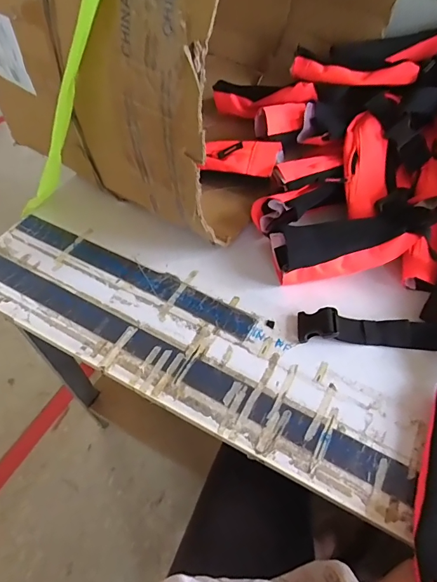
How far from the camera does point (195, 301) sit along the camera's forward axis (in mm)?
605

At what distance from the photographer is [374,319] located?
1.890 ft

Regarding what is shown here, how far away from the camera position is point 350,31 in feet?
2.601

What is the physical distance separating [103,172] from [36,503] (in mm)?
941

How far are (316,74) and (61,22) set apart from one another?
1.448 feet

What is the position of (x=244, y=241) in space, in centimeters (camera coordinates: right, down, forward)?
(4.3, -8.1, 65.9)

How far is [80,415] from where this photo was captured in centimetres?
126.1

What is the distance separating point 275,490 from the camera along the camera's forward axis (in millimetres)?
547

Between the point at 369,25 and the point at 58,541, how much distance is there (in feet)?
4.541

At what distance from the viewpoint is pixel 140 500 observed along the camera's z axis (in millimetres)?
1121

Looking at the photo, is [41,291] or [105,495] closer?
[41,291]

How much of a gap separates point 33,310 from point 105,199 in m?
0.244

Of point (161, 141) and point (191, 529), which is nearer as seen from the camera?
point (161, 141)

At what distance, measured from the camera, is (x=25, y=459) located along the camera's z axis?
1.179 metres

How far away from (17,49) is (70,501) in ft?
3.463

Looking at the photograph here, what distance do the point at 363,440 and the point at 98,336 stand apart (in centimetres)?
37.6

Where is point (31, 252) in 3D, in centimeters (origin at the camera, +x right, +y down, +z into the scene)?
(-30.5, -6.2, 66.9)

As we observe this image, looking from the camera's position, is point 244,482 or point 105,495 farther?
point 105,495

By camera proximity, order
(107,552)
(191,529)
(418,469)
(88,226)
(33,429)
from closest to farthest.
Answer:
(418,469)
(191,529)
(88,226)
(107,552)
(33,429)

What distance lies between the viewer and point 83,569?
1.020m

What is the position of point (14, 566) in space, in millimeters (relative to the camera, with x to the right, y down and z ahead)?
(-508, 688, 1029)

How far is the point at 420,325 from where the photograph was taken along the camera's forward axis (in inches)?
21.49

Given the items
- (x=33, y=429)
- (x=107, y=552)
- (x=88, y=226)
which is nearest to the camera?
(x=88, y=226)
